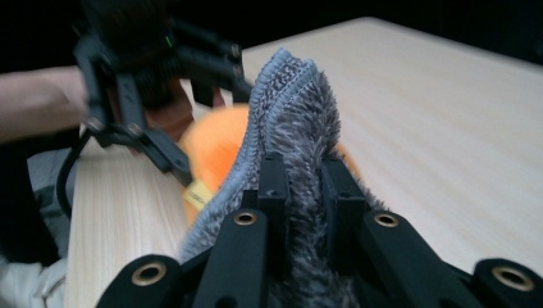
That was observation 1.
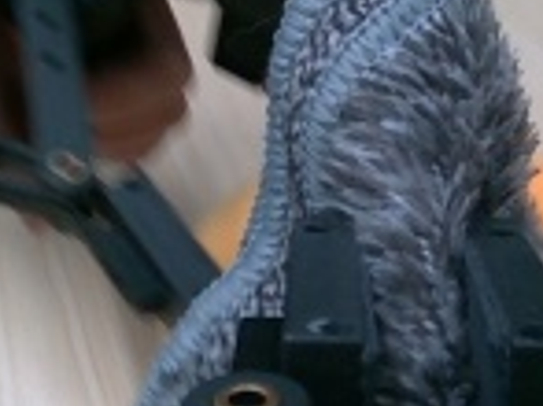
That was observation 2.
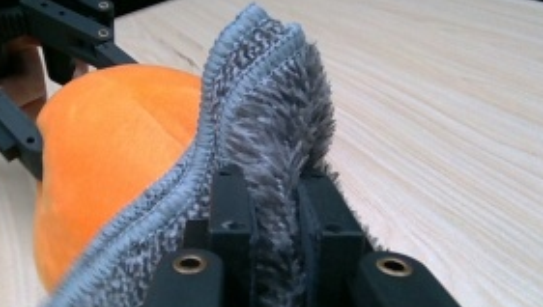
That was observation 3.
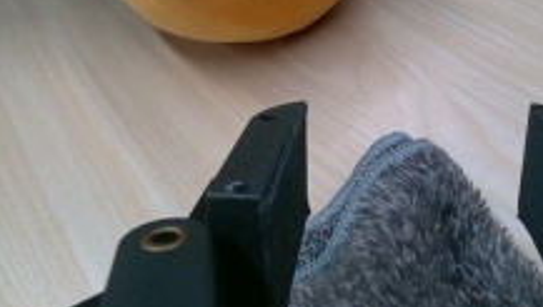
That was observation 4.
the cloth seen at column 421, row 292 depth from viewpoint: 13 centimetres
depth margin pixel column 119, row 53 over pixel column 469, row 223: 15 centimetres
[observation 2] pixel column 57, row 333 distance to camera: 26 centimetres
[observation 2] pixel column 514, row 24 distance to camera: 39 centimetres
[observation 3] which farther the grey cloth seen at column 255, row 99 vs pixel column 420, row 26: pixel column 420, row 26
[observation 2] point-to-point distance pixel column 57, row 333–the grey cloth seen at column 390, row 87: 20 centimetres
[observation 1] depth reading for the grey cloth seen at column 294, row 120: 9 centimetres
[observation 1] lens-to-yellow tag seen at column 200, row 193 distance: 14 centimetres
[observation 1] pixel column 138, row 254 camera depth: 23 centimetres
